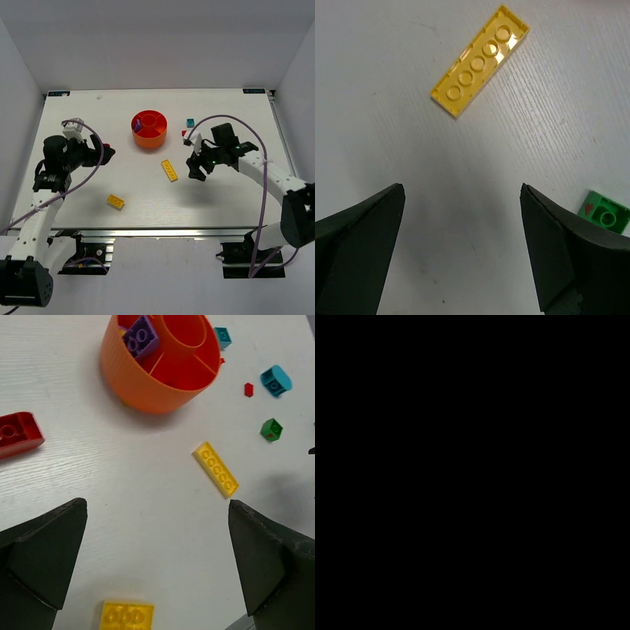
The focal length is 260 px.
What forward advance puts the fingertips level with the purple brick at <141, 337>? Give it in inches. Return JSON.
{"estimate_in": 8.9}
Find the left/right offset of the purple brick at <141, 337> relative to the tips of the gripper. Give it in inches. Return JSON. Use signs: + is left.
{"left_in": 1.0}
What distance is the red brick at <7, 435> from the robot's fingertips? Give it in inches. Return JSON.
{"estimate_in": 7.7}
